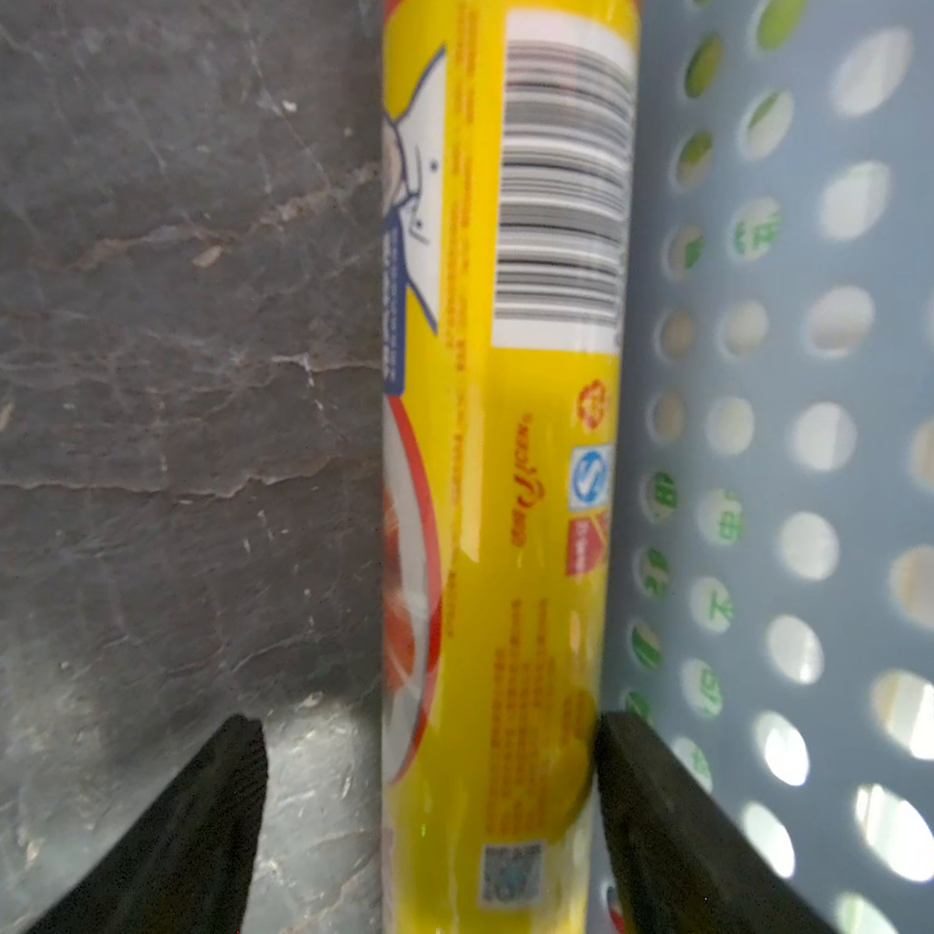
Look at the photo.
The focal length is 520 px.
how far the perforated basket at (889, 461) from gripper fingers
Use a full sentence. The gap between the jaw tips and the perforated basket is about 8.3 cm.
